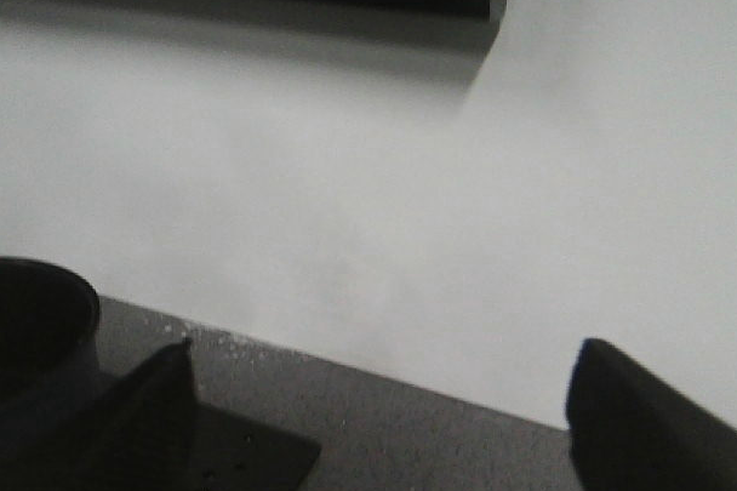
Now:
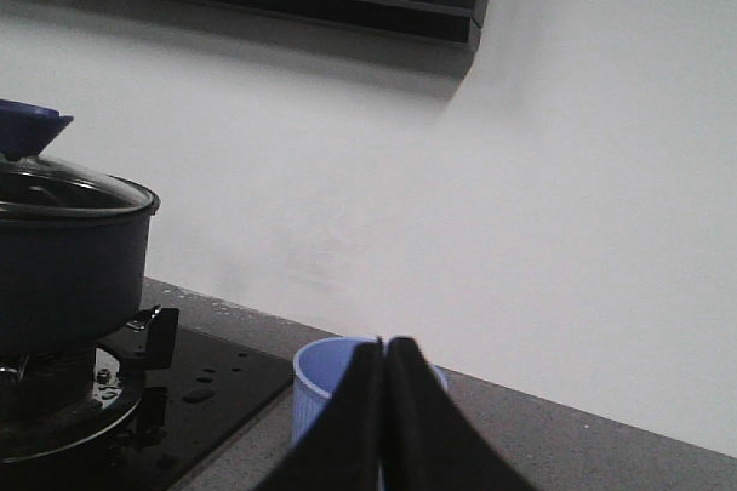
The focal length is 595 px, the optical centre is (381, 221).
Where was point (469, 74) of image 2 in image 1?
[492, 54]
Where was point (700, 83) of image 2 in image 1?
out of view
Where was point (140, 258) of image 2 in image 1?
[83, 395]
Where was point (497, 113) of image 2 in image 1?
[535, 100]
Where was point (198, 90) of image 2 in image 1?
[158, 94]
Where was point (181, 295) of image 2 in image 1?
[183, 332]
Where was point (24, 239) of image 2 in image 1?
out of view
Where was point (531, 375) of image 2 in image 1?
hidden
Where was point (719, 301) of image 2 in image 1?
out of view
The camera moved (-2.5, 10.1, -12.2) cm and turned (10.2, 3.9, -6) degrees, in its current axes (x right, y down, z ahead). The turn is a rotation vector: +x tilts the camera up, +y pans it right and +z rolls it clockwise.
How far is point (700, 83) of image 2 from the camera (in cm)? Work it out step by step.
Match in image 1: out of view, so can't triangulate
Depth by eye ≈ 50.1 cm
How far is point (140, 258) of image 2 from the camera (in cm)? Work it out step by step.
Match in image 1: (83, 395)
Lens distortion: small
With the camera's turn undone = (83, 395) rotated by (-10.2, -3.9, 6) degrees = (-17, 488)
Disparity in y = 488 − 258 = 230 px
Pixels from centre = 488 − 221 = 267 px
Depth = (focal length × move down − pixels from centre × move ahead) / disparity = (595 × 10.1 − 267 × (-12.2)) / 230 = (6009.5 − (-3257.4)) / 230 = 9266.9 / 230 = 40.3 cm
